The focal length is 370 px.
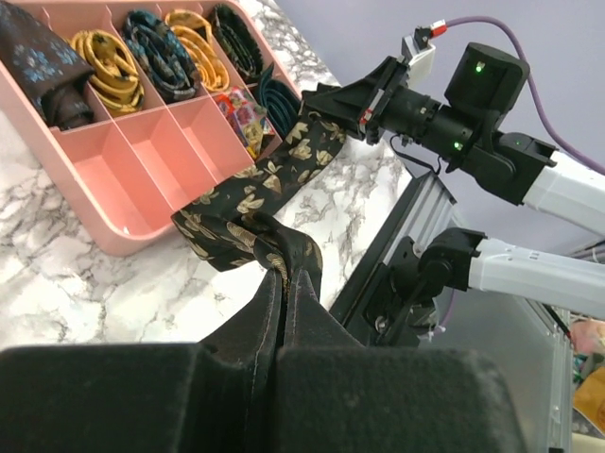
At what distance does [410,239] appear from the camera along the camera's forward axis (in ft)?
2.207

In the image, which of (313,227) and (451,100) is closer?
(451,100)

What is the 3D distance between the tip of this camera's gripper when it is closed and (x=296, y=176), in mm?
276

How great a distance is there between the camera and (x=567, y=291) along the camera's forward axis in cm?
42.1

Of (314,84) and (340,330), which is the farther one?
(314,84)

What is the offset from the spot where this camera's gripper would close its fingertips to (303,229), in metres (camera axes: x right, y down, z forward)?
(0.005, -0.020, 0.381)

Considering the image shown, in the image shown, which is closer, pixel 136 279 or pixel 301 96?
pixel 136 279

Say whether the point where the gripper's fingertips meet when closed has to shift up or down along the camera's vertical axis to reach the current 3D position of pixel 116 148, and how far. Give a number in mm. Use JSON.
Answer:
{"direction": "up", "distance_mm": 101}

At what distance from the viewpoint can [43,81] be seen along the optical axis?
0.290 meters

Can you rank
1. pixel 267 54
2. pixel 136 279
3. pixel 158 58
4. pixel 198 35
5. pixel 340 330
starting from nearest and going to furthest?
pixel 340 330 → pixel 136 279 → pixel 158 58 → pixel 198 35 → pixel 267 54

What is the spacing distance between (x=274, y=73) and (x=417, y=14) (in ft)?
1.052

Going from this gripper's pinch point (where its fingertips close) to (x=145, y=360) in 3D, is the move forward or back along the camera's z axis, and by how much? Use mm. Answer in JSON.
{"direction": "back", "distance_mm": 116}

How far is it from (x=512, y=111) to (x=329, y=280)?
0.460 meters

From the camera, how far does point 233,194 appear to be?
1.159 feet

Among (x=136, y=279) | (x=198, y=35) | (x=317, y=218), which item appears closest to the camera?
(x=136, y=279)

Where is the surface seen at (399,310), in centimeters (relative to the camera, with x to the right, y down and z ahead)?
(14.6, 12.3, 57.4)

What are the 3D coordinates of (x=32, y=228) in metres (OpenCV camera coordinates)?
(-0.248, -0.002, 0.333)

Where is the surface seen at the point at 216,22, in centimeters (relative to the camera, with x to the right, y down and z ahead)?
(-11.1, -26.3, 46.1)

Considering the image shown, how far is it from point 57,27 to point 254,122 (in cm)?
21.0

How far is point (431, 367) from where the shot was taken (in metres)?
0.032

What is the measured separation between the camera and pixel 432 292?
1.717ft

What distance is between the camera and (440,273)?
49.6 centimetres

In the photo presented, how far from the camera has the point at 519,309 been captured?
83.1 centimetres

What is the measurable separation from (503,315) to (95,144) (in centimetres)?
79.8

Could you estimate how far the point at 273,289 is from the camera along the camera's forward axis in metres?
0.118

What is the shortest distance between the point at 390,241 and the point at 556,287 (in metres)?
0.262

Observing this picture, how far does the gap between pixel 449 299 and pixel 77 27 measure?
67.3 cm
